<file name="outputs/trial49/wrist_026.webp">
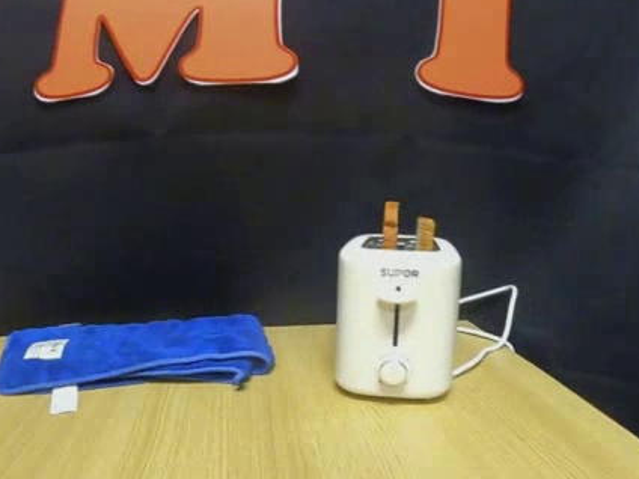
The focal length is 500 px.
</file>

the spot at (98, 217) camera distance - 0.68 metres.
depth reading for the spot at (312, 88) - 0.68 metres.
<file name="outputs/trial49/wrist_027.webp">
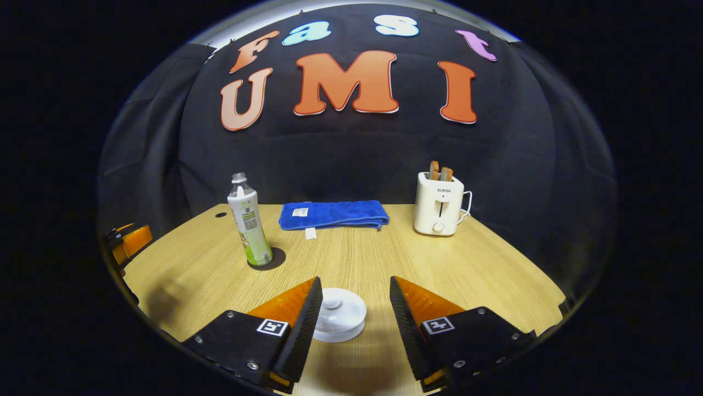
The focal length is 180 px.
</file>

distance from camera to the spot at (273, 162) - 0.67 metres.
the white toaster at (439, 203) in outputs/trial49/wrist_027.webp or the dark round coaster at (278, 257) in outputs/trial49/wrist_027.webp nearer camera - The dark round coaster.
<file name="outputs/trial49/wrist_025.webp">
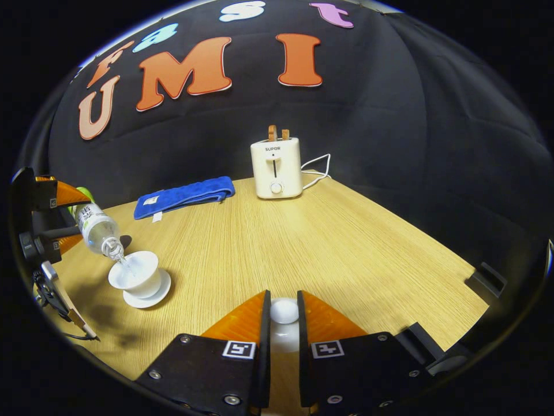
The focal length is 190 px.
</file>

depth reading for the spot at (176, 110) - 0.53 metres.
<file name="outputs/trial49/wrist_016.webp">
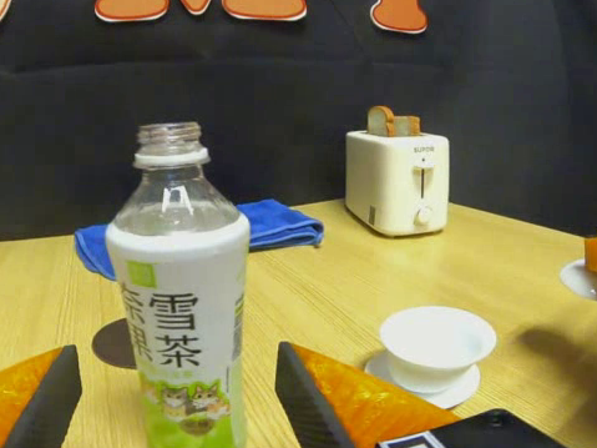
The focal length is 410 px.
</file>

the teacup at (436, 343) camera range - 0.26 metres.
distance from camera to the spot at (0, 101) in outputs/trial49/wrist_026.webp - 0.62 metres.
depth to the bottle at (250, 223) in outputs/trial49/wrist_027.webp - 0.32 metres.
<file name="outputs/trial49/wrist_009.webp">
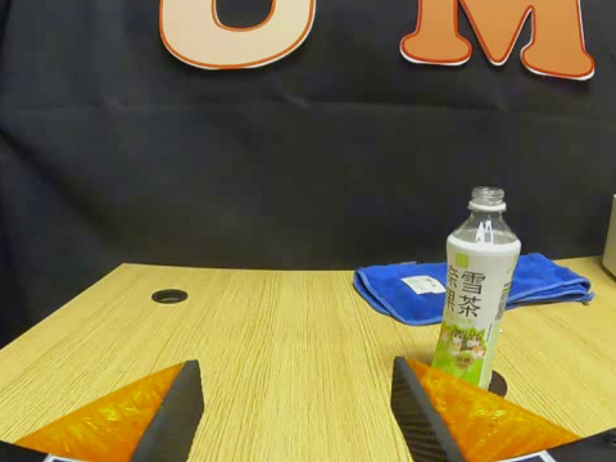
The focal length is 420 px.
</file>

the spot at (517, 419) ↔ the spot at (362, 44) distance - 0.66 metres.
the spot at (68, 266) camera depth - 0.71 metres.
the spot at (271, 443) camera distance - 0.30 metres.
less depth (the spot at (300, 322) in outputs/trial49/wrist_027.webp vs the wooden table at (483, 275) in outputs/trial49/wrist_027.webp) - The spot at (300, 322) in outputs/trial49/wrist_027.webp.
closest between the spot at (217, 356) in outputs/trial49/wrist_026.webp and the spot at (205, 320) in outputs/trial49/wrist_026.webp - The spot at (217, 356) in outputs/trial49/wrist_026.webp.
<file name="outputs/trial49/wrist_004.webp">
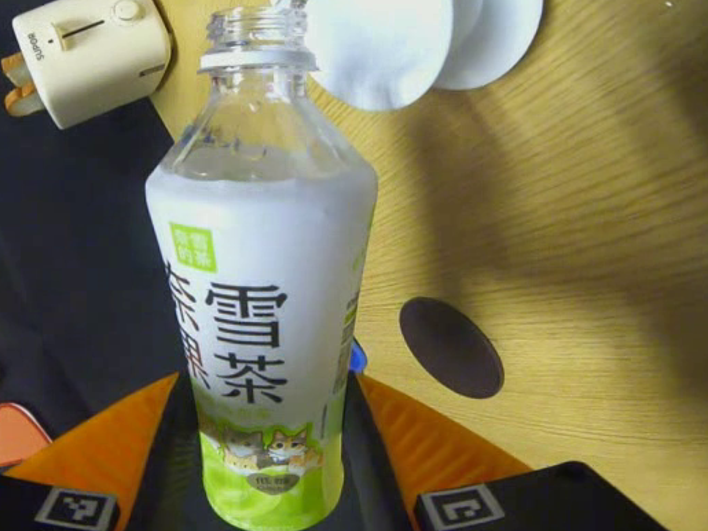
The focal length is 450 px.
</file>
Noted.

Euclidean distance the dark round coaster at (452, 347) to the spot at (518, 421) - 0.09 metres.
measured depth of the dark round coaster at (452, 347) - 0.33 metres.
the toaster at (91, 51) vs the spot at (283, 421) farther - The toaster at (91, 51).
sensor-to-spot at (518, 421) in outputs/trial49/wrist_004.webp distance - 0.31 metres.
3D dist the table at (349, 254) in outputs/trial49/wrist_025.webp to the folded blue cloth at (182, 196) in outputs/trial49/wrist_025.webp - 0.54 metres.
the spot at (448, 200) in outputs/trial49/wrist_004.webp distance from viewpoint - 0.24 metres.
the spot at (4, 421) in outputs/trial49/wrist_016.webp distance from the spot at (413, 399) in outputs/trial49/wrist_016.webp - 0.12 metres.
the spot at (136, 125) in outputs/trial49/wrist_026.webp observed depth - 0.66 metres.
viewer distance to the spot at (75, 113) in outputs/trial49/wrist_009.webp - 0.64 metres.
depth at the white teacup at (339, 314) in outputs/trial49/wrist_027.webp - 0.17 metres.
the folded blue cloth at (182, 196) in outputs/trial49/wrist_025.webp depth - 0.57 metres.
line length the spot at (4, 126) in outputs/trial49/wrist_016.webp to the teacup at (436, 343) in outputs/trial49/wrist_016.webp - 0.68 metres.
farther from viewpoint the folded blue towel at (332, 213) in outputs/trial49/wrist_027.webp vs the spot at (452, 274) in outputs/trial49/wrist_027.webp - The folded blue towel at (332, 213) in outputs/trial49/wrist_027.webp.
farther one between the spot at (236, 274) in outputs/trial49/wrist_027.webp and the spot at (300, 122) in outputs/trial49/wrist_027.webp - The spot at (300, 122) in outputs/trial49/wrist_027.webp.
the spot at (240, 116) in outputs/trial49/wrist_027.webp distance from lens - 0.58 metres.
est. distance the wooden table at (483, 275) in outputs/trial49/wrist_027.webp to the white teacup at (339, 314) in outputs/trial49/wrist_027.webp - 0.33 metres.
